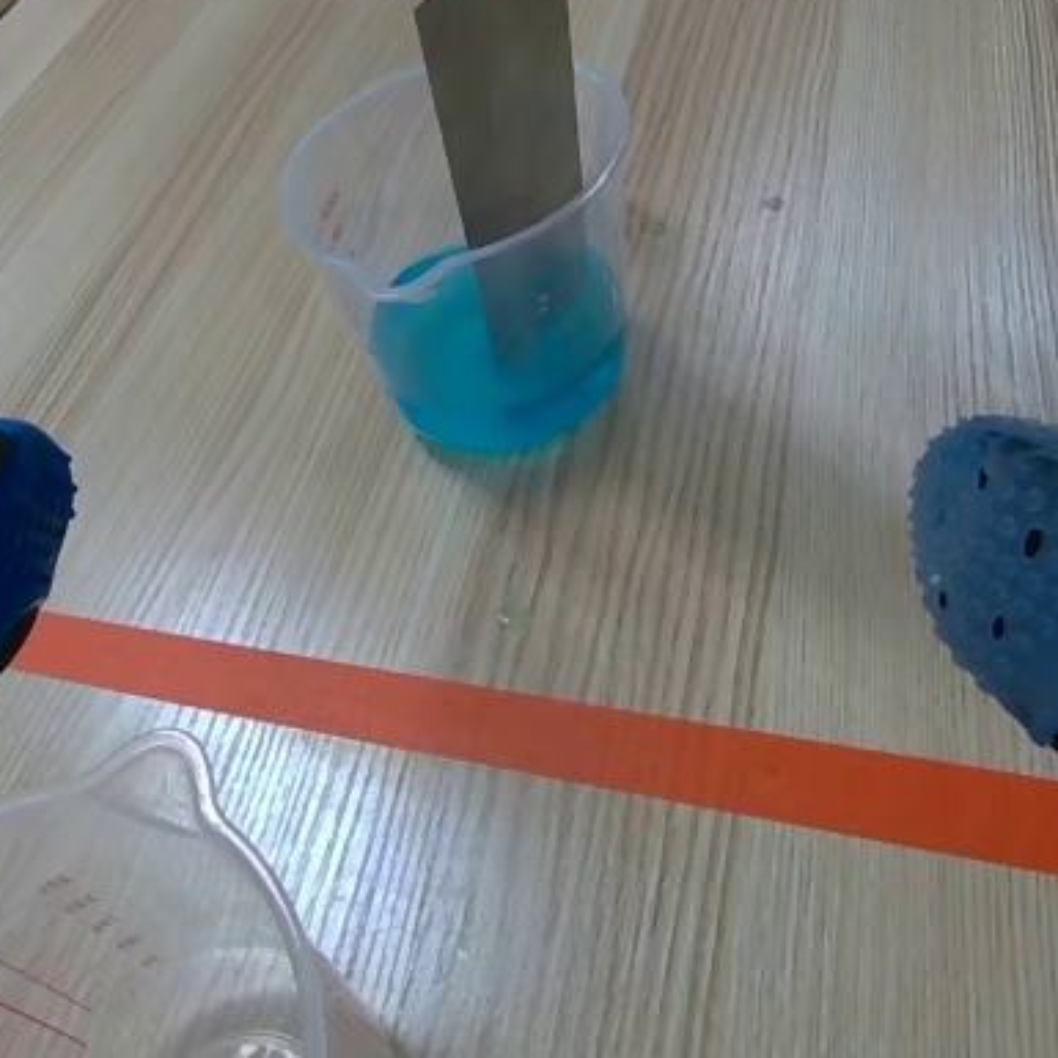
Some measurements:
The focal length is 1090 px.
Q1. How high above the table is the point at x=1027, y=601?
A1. 15.7cm

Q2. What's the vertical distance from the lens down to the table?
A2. 24.5cm

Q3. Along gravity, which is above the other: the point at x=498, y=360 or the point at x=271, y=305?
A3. the point at x=498, y=360

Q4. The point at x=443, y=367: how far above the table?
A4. 4.4cm

